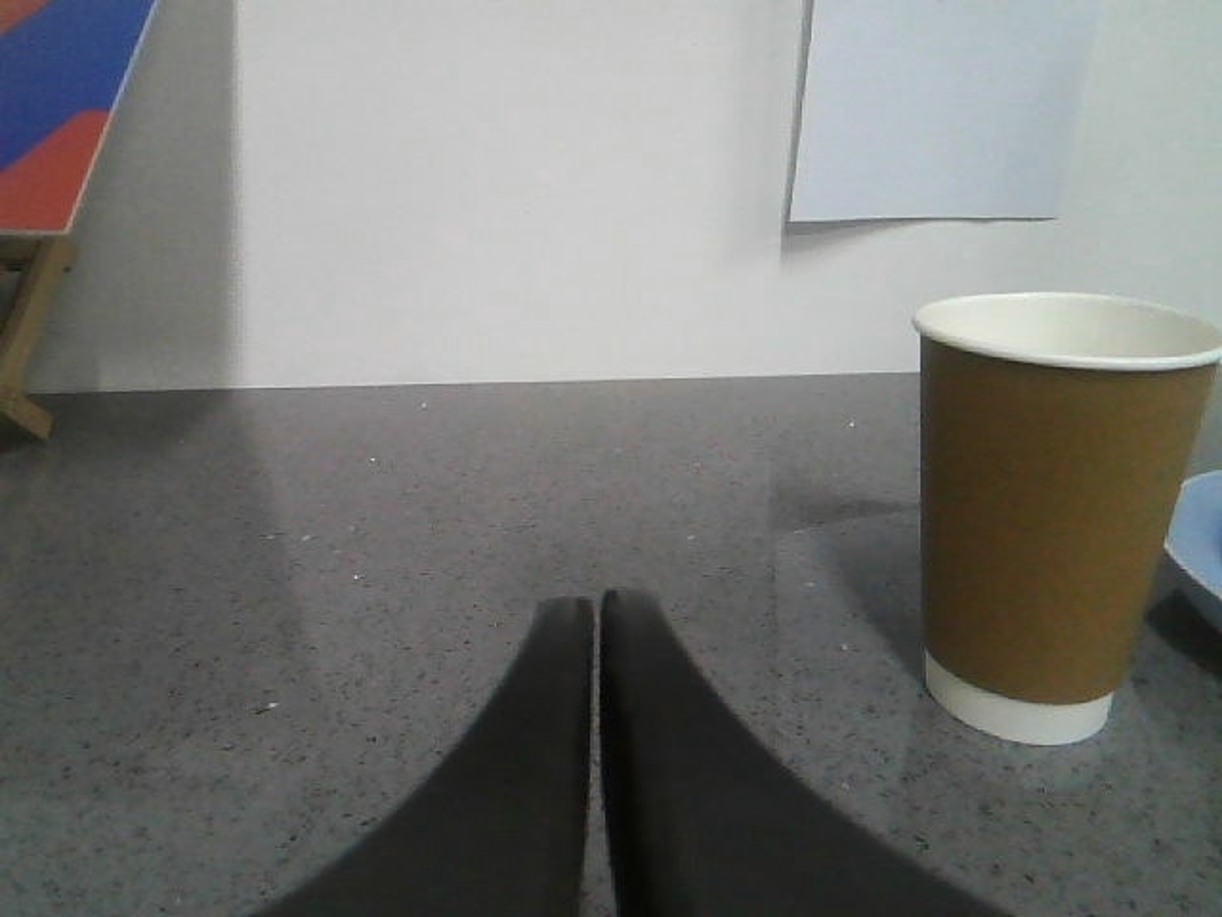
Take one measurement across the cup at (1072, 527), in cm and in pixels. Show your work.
Physical span ≈ 14.8 cm
Edge pixels: (1067, 294), (1078, 739)
Span in the image = √((1078 - 1067)² + (739 - 294)²) = 445 px
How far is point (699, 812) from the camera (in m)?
0.070
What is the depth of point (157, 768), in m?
0.298
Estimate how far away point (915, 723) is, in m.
0.315
